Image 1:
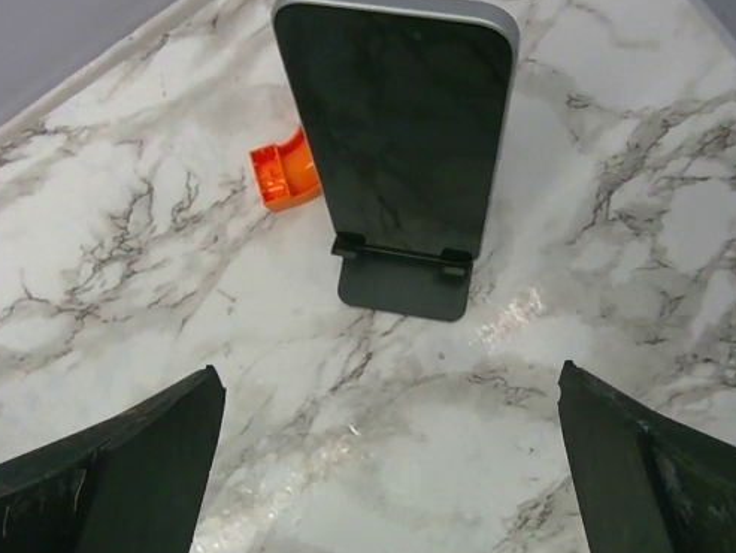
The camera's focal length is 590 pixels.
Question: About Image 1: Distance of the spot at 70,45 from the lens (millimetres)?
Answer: About 359 mm.

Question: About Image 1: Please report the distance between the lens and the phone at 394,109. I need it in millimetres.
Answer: About 192 mm.

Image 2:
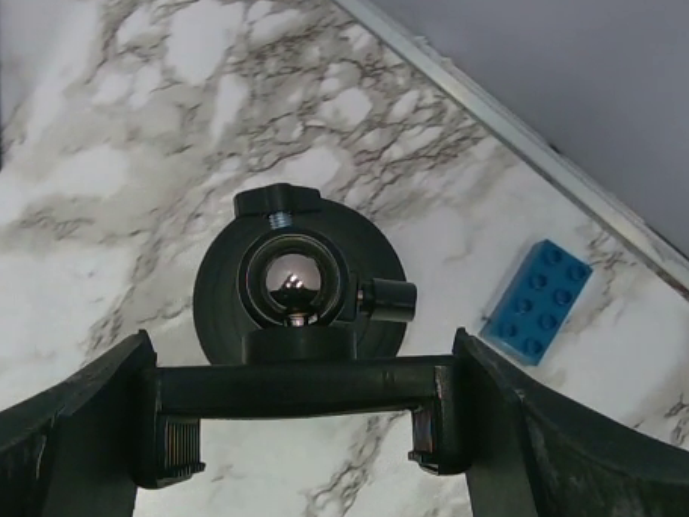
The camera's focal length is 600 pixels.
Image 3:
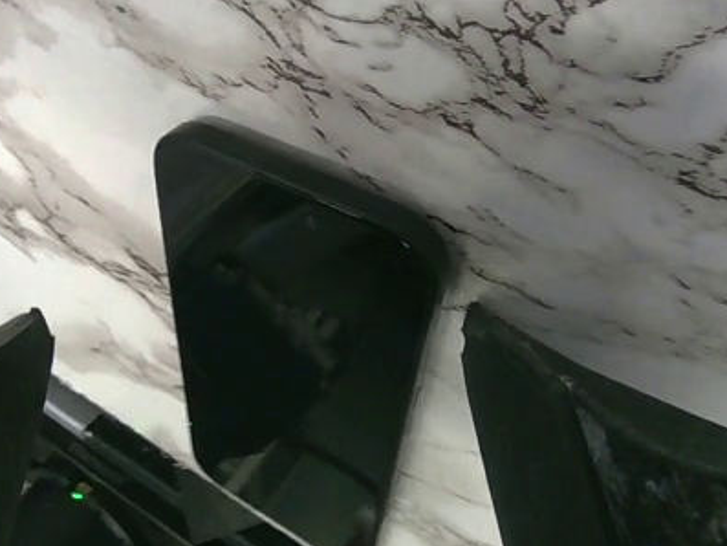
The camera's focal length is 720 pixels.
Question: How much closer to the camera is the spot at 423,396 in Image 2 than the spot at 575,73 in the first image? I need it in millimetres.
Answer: 200 mm.

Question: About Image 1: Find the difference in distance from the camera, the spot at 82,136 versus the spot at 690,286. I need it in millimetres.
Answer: About 65 mm.

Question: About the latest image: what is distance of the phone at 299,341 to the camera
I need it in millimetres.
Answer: About 174 mm.

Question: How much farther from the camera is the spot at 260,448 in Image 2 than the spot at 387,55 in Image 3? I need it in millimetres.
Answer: 192 mm.

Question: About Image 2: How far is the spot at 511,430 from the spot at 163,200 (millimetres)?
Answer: About 276 mm.

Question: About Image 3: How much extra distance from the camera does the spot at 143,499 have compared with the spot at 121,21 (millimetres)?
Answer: About 154 mm.

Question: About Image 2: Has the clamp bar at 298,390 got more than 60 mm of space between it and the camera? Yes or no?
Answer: Yes.

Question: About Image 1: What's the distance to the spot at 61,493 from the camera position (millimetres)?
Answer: About 84 mm.

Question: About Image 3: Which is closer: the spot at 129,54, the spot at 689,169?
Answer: The spot at 689,169.

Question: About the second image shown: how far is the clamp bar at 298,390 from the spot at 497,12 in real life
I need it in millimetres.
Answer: About 275 mm.

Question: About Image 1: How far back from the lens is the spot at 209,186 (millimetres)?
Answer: About 347 mm.

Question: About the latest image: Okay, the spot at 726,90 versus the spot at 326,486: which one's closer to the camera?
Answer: The spot at 726,90.

